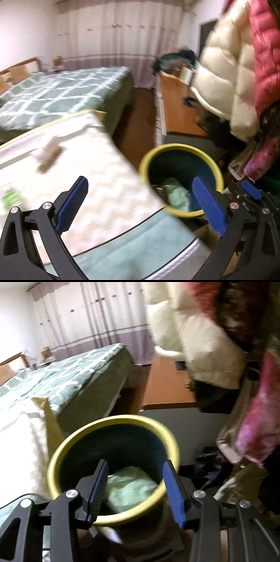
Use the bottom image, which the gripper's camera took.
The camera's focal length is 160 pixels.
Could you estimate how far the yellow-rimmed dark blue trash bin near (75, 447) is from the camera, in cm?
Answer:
Around 31.7 cm
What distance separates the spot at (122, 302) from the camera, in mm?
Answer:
Around 2184 mm
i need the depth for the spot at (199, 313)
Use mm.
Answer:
Around 183 mm
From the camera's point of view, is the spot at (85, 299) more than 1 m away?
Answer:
Yes
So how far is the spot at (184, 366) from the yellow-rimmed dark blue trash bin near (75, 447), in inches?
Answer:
Around 30.1 in
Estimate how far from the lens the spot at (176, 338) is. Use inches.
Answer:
Around 10.6 in
